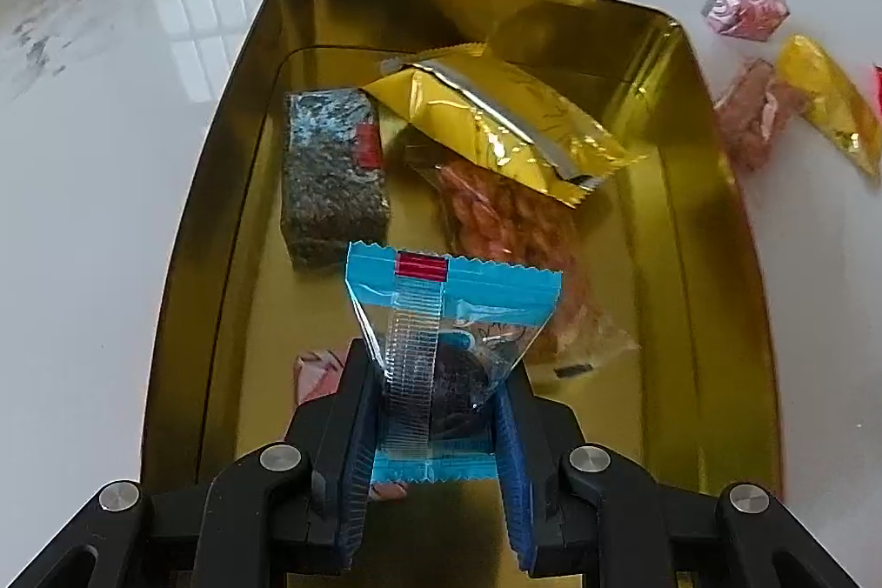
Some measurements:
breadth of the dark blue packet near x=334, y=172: 0.035 m
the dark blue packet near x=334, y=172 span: 0.067 m
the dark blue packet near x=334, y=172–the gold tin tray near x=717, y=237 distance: 0.139 m
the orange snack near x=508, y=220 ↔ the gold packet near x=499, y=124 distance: 0.033 m
